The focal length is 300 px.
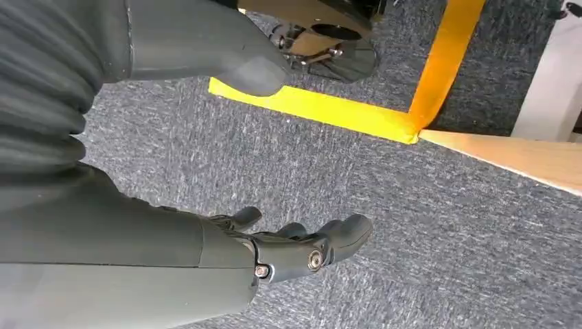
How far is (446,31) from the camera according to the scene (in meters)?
0.626

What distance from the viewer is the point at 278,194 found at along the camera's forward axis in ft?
2.634

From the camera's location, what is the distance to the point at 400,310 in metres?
0.751

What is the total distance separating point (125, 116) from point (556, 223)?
115.3cm

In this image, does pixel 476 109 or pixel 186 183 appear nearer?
pixel 476 109

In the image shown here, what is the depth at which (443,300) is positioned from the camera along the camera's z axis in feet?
2.346

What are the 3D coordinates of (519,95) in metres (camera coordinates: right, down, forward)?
(0.472, -0.147, 0.608)

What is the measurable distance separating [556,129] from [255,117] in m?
0.616

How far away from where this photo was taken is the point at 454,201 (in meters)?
0.674

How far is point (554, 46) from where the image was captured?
56.7 centimetres

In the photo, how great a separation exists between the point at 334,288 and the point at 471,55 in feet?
2.128

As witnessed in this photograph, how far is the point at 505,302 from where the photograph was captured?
0.672 metres

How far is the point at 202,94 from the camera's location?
2.722 feet

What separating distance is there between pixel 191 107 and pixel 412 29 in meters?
0.599

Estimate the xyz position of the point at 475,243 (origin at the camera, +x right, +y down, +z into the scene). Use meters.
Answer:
(0.420, 0.176, 0.673)

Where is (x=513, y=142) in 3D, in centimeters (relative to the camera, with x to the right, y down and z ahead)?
(12.0, -1.3, 15.8)

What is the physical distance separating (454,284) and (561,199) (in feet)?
0.940

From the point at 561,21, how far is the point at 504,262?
0.502 metres

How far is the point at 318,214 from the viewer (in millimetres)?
779
